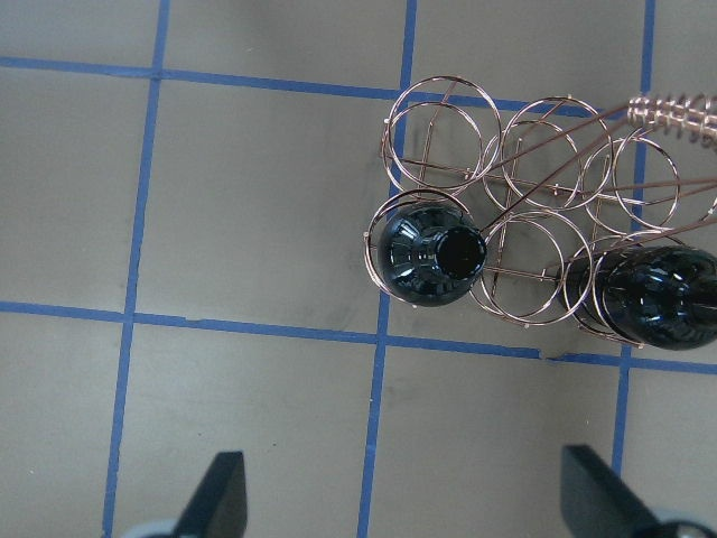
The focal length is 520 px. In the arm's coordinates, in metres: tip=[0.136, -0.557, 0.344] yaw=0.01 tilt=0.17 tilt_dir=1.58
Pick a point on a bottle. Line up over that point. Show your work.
Bottle: at (431, 251)
Spot straight below the gripper: (375, 357)
Gap right in the picture ≈ 0.024 m
Gap up in the picture ≈ 0.075 m
Picture right, in the arm's axes = (cos(yaw), sin(yaw)) = (cos(0.01), sin(0.01)) = (1.000, 0.010)
Picture up, in the arm's axes = (-sin(yaw), cos(yaw)) = (-0.010, 1.000)
Move = gap right × picture right + gap up × picture up = 0.024 × (1.000, 0.010) + 0.075 × (-0.010, 1.000) = (0.023, 0.075) m
Target = tip + move = (0.136, -0.557) + (0.023, 0.075) = (0.159, -0.482) m
Distance to move = √(0.023² + 0.075²) = 0.078 m
Lined up already (within 0.02 m)? 0.078 ≥ 0.02, so no
